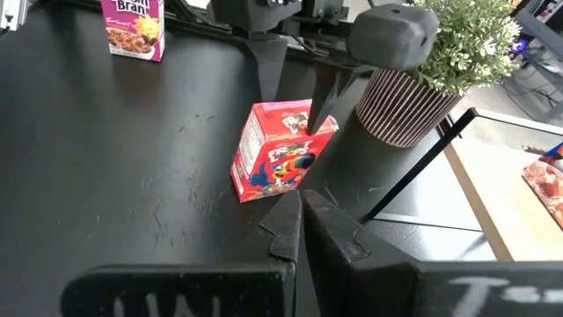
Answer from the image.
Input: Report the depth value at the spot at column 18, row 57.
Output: 383 millimeters
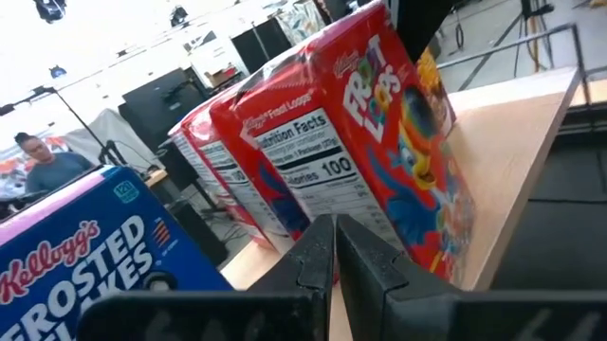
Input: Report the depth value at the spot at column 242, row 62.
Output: 4805 millimeters
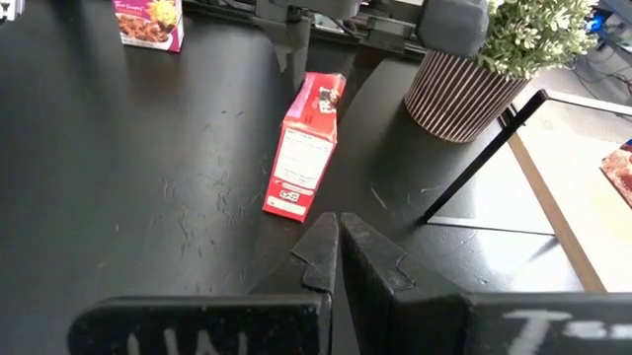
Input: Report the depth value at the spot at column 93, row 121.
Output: 339 millimeters
